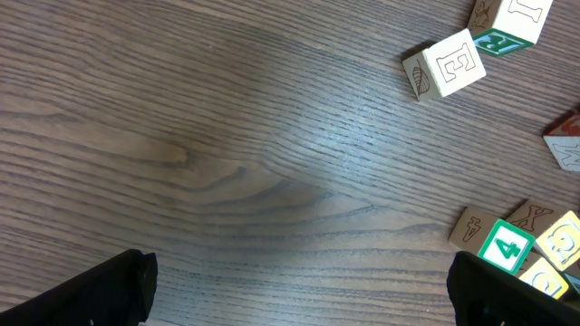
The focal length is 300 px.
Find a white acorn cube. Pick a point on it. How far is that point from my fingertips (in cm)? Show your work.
Where the fingertips would meet: pixel (288, 267), depth ≈ 9.5 cm
White acorn cube: pixel (444, 68), depth ≈ 17.2 cm
Ahead = object depth - fingertip depth = 17.2 - 9.5 = 7.7 cm
Right of the fingertips ≈ 9.1 cm
Down from the fingertips ≈ -9.0 cm
Straight-line distance = sqrt(ahead^2 + right^2 + down^2) = sqrt(7.7^2 + 9.1^2 + (-9.0)^2) = 14.9 cm
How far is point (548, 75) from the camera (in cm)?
20.8
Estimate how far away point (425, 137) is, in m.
0.206
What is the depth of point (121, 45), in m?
0.187
